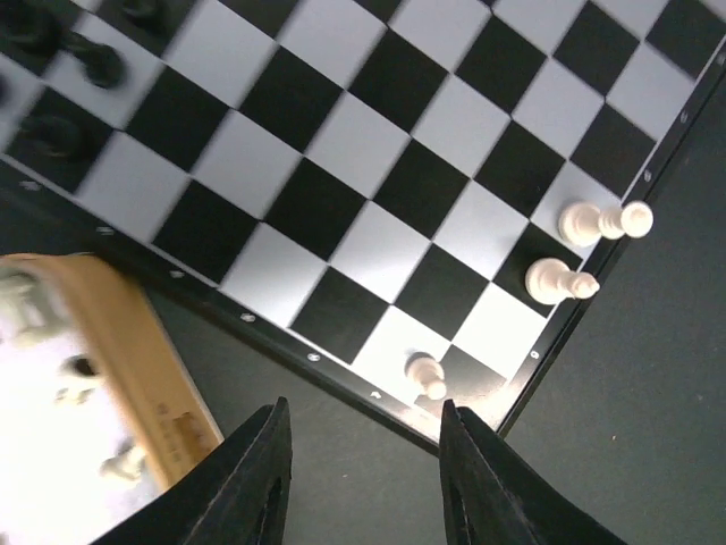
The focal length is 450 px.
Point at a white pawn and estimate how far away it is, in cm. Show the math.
Position in the image: (550, 281)
Opposite edges: (551, 304), (568, 268)
Apparent size = √((568 - 551)² + (304 - 268)²) = 40 px
True size ≈ 1.7 cm
Depth = focal length · true size / apparent size = 450 · 1.7 / 40 = 19.1 cm
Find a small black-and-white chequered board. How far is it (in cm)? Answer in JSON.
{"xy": [359, 167], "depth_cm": 18.3}
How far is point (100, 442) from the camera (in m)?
0.19
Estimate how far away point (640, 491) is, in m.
0.23
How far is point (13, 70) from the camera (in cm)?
16.5
